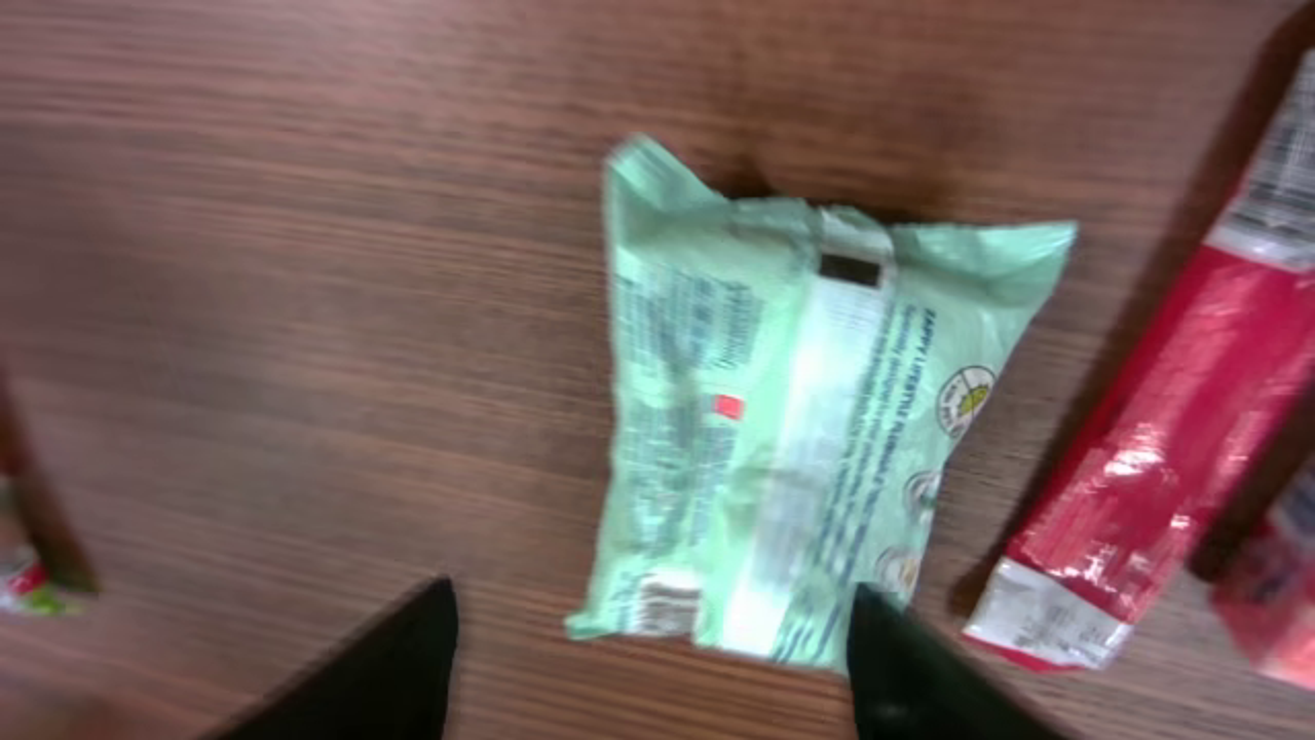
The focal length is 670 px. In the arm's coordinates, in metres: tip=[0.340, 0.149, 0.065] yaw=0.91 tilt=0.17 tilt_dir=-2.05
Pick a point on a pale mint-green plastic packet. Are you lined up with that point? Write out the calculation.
Pale mint-green plastic packet: at (818, 327)
Going straight down, the gripper lands at: (688, 445)
Offset right in the image ~ 0.024 m
Offset up in the image ~ 0.028 m
Image right, in the arm's axes = (cos(yaw), sin(yaw)) = (cos(0.91), sin(0.91)) = (0.614, 0.790)
Image up, in the arm's axes = (-sin(yaw), cos(yaw)) = (-0.790, 0.614)
Move = offset right * image right + offset up * image up = 0.024 * (0.614, 0.790) + 0.028 * (-0.790, 0.614) = (-0.007, 0.036) m
Target = tip + move = (0.340, 0.149) + (-0.007, 0.036) = (0.333, 0.185) m
Length of the move = sqrt((-0.007)**2 + 0.036**2) = 0.037 m
Lined up (within 0.02 m)? 0.037 >= 0.02, so no
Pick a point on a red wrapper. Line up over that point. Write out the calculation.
Red wrapper: at (1188, 414)
Going straight down, the gripper lands at: (688, 445)
Offset right in the image ~ 0.101 m
Offset up in the image ~ 0.006 m
Image right, in the arm's axes = (cos(yaw), sin(yaw)) = (cos(0.91), sin(0.91)) = (0.614, 0.790)
Image up, in the arm's axes = (-sin(yaw), cos(yaw)) = (-0.790, 0.614)
Move = offset right * image right + offset up * image up = 0.101 * (0.614, 0.790) + 0.006 * (-0.790, 0.614) = (0.057, 0.083) m
Target = tip + move = (0.340, 0.149) + (0.057, 0.083) = (0.397, 0.232) m
Length of the move = sqrt(0.057**2 + 0.083**2) = 0.101 m
Lined up before the move (within 0.02 m)? 0.101 >= 0.02, so no
